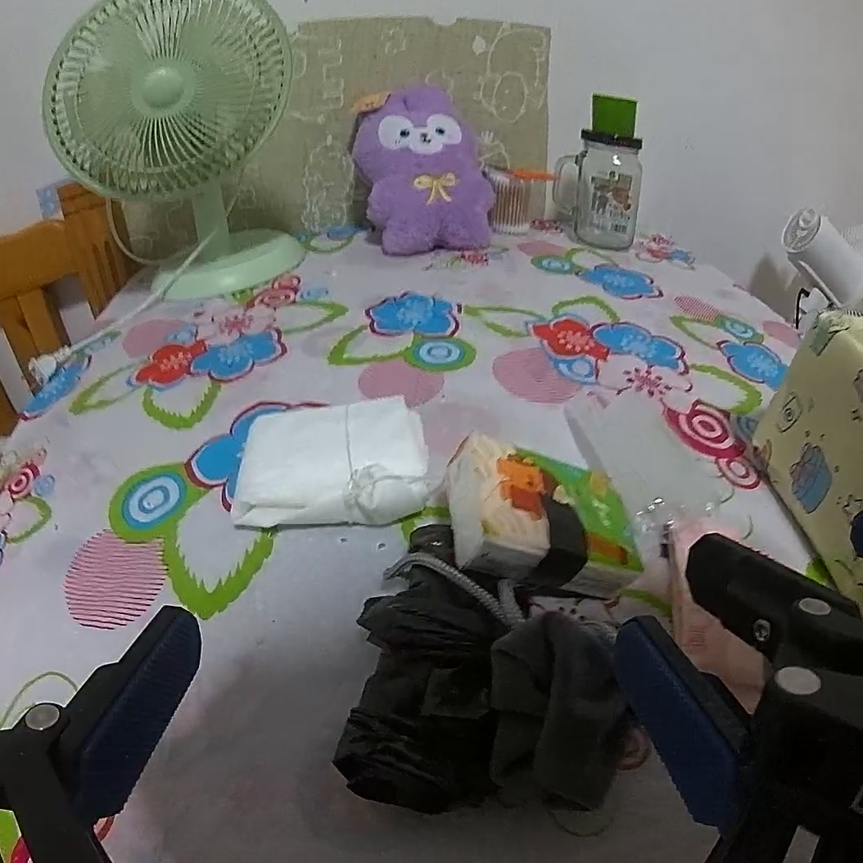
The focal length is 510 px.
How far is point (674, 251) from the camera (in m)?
0.54
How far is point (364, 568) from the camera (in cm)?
20.9
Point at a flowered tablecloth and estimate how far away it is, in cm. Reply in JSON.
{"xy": [318, 838], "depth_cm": 12.7}
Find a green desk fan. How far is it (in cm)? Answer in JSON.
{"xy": [170, 108], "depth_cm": 29.0}
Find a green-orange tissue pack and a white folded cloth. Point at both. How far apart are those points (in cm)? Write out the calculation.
Green-orange tissue pack: pixel (539, 519), depth ≈ 16.7 cm
White folded cloth: pixel (332, 459), depth ≈ 22.1 cm
Gap across the image ≈ 8.0 cm
Depth gap = 22.1 - 16.7 = 5.4 cm
Straight-line distance = sqrt(gap across the image^2 + depth gap^2) = sqrt(8.0^2 + 5.4^2) = 9.7 cm
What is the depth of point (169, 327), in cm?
40.1
